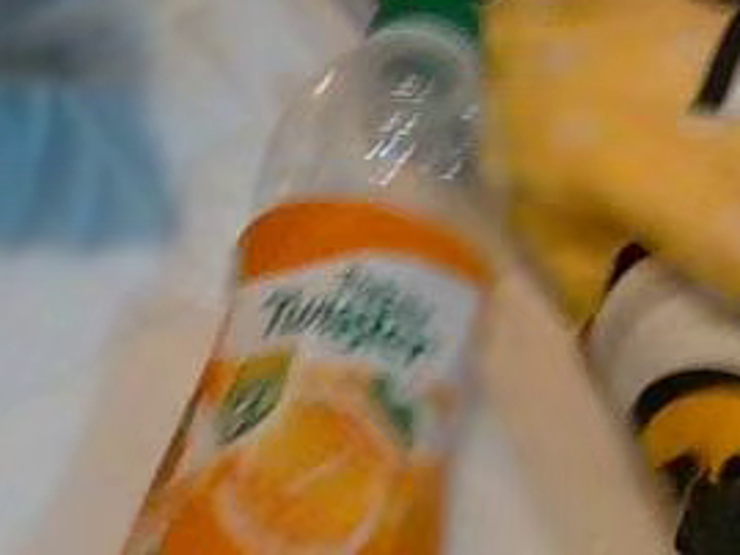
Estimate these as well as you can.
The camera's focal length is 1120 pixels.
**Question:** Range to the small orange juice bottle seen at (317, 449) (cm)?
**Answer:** Around 18.8cm.

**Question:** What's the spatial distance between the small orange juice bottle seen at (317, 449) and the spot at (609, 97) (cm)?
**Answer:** Around 11.0cm.

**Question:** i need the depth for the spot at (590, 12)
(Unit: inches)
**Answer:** Around 10.5in.

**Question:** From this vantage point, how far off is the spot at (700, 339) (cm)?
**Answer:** Around 23.1cm.

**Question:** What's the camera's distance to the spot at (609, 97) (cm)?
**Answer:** Around 25.2cm.

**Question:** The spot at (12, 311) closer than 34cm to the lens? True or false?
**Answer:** True.

